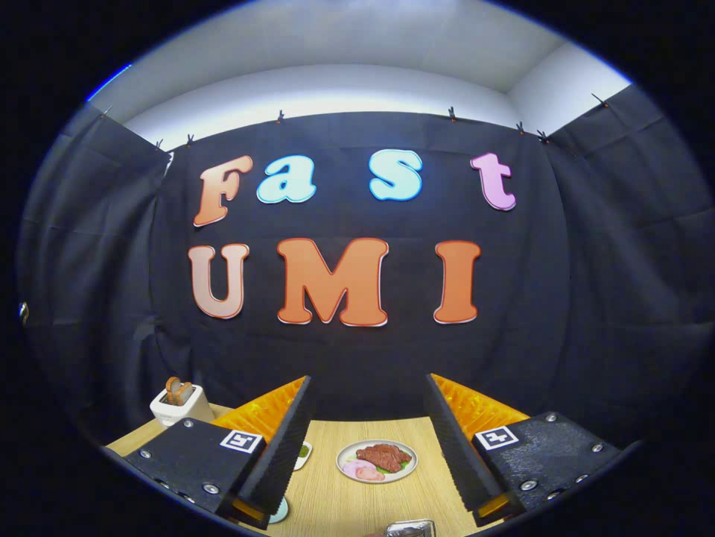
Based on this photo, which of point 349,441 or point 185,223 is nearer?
point 349,441

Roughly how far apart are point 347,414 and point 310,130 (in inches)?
45.97

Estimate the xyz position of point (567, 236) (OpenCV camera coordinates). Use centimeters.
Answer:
(77.1, -15.0, 65.0)

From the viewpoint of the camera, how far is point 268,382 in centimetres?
71.4

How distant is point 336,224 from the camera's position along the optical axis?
720 millimetres

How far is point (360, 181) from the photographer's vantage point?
727mm

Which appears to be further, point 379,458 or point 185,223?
point 185,223

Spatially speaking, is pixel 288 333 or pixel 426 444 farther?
pixel 288 333

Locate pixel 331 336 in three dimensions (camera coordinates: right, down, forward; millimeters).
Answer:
(-79, 234, 707)

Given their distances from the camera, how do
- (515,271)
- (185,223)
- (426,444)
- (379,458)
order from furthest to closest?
(185,223), (515,271), (426,444), (379,458)

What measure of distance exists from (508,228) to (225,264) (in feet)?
3.137

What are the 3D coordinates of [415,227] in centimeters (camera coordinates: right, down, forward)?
(17.2, -14.3, 70.8)

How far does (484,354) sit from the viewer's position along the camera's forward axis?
2.257 feet

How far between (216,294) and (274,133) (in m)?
0.720

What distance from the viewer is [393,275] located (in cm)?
70.5

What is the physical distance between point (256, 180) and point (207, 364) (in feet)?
2.604

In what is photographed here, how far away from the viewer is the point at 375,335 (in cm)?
70.1

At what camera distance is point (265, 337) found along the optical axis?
0.721 metres

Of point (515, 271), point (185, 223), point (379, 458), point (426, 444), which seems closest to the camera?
point (379, 458)

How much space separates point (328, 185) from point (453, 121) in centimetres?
59.0

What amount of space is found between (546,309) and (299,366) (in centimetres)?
87.0

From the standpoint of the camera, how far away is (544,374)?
642mm

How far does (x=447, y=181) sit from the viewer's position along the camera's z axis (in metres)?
0.714
